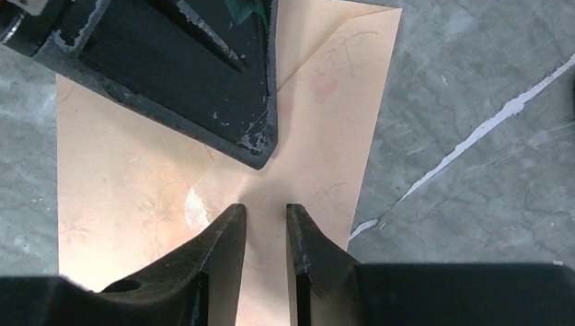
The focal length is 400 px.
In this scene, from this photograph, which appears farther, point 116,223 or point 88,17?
point 116,223

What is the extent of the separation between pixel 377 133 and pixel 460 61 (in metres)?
0.04

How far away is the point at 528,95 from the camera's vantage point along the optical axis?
14.4 cm

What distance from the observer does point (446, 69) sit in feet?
0.46

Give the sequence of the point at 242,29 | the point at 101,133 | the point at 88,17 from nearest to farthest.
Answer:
the point at 88,17 → the point at 242,29 → the point at 101,133

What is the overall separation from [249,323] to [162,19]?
129 millimetres

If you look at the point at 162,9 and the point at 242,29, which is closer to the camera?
the point at 162,9

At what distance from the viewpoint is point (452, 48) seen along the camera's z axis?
0.14 metres

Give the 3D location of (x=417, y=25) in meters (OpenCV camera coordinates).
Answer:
(0.044, -0.047, 0.136)

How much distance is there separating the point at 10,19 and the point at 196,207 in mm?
99

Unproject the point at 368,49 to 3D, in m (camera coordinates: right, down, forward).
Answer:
(0.027, -0.038, 0.134)

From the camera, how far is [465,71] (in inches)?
5.55

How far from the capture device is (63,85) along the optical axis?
13.7 centimetres

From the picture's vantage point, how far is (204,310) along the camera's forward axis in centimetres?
7.9

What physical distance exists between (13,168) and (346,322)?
0.15 m

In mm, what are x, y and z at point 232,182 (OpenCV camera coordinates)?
(-21, 7, 149)

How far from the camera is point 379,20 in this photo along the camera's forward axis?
0.13 meters

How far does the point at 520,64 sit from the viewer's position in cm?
14.1

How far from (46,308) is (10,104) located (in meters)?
0.14

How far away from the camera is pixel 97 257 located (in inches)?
6.19

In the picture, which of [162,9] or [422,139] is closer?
[162,9]

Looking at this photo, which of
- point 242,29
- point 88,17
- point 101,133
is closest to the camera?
point 88,17
